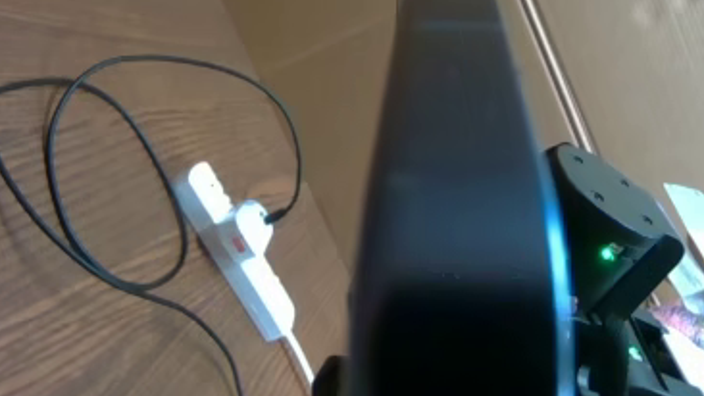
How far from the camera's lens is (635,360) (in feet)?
0.950

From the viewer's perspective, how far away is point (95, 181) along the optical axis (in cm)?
53.2

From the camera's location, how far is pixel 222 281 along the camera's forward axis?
0.659 m

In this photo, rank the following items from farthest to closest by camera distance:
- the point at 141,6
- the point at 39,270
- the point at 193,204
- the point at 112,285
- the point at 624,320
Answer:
the point at 141,6
the point at 193,204
the point at 112,285
the point at 39,270
the point at 624,320

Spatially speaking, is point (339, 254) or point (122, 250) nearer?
point (122, 250)

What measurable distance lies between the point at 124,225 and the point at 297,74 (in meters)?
0.550

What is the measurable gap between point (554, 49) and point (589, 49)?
0.171ft

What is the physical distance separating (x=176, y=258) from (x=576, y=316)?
1.367 ft

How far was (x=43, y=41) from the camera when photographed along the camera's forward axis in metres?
0.541

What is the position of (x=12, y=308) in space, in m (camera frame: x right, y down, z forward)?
(-0.210, 0.068, 0.406)

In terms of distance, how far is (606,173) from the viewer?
0.255 metres

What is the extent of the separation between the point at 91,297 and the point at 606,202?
14.93 inches

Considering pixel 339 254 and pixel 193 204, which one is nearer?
pixel 193 204

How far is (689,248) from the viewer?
3.135 feet

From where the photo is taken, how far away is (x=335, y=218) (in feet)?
3.481

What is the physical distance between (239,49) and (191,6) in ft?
0.423

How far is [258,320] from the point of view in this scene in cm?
68.6

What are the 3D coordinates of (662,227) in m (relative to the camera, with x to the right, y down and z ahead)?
(0.130, 0.012, 0.252)

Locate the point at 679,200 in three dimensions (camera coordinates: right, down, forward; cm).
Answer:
(51.6, 0.5, 94.4)

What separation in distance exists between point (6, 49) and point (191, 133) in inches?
9.96

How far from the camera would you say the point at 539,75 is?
3.103ft

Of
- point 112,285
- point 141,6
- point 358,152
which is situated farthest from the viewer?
point 358,152

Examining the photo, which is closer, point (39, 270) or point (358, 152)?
point (39, 270)
